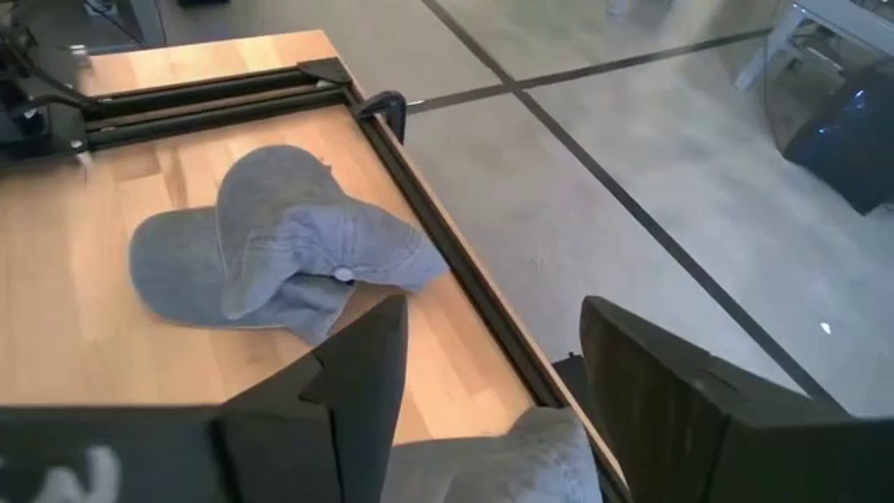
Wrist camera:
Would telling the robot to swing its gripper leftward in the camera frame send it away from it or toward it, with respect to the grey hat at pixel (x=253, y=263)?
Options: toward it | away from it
toward it
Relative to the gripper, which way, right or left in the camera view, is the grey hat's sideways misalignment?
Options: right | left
left
